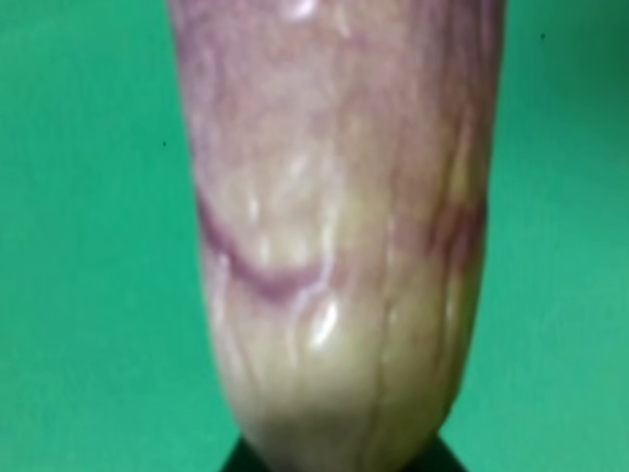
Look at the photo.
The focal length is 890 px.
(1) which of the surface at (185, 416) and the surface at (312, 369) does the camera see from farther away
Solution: the surface at (185, 416)
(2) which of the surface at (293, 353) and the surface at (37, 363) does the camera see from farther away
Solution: the surface at (37, 363)
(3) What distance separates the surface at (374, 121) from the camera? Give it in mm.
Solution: approx. 79 mm
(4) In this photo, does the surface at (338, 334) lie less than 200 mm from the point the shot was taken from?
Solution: yep
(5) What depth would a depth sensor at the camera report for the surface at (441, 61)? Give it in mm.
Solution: approx. 80 mm
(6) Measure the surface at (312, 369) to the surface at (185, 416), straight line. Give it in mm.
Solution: approx. 233 mm
